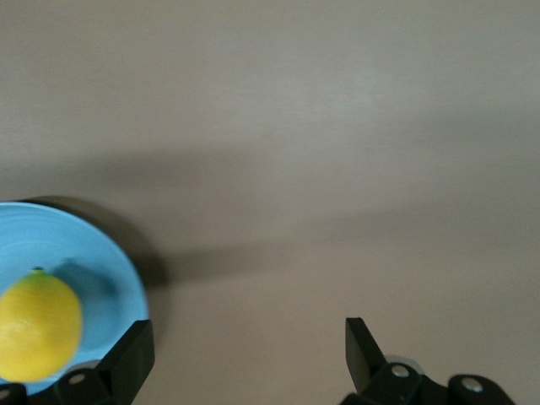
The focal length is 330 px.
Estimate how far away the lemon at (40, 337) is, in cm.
25.9
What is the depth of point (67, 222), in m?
0.278
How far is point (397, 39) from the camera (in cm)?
29.5
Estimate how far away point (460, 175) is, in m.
0.331
